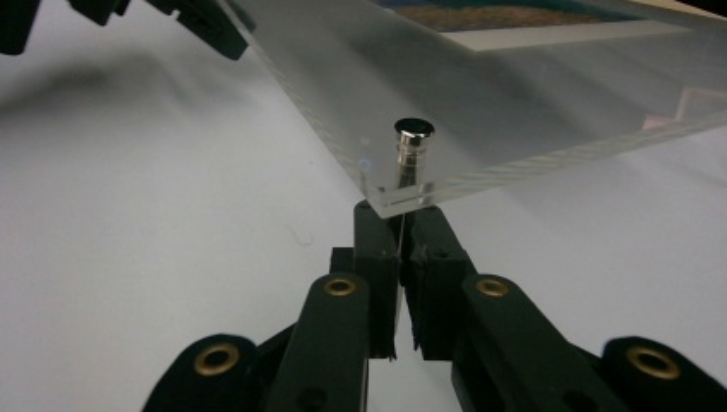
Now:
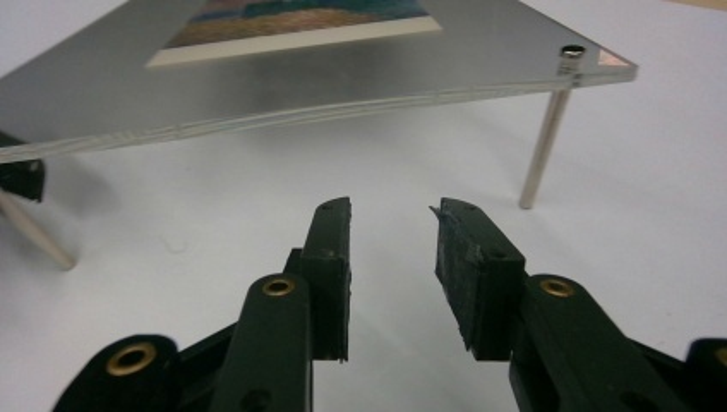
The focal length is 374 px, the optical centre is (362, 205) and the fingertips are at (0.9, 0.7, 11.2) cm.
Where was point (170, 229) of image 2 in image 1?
[300, 221]
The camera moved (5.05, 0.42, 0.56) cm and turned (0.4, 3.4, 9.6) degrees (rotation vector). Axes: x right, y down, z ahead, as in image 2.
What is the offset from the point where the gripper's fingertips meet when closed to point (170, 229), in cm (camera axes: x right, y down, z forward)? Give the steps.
Match in image 1: (300, 221)
Lens distortion: small
Corrected for the turn = (300, 221) rotated by (-0.4, -3.4, -9.6) degrees = (281, 236)
Parallax in x = 281 - 170 = 111 px
Pixels from centre = 281 - 362 = -81 px
Depth = (focal length * move right - pixels from centre * move ahead) / parallax = (374 * 5.05 - (-81) * 0.56) / 111 = (1888.7 - (-45.36)) / 111 = 1934.06 / 111 = 17.4 cm
Right of the camera = (x - centre x) * depth / focal length = (170 - 362) * 17.4 / 374 = -8.9 cm
Down from the camera = (y - centre y) * depth / focal length = (229 - 205) * 17.4 / 374 = 1.1 cm
Offset = (right, down, depth) - fingertips = (-8.9, 1.1, 17.4) - (0.9, 0.7, 11.2) = (-9.8, 0.4, 6.2) cm
If I closed now, would that point be between the fingertips? no
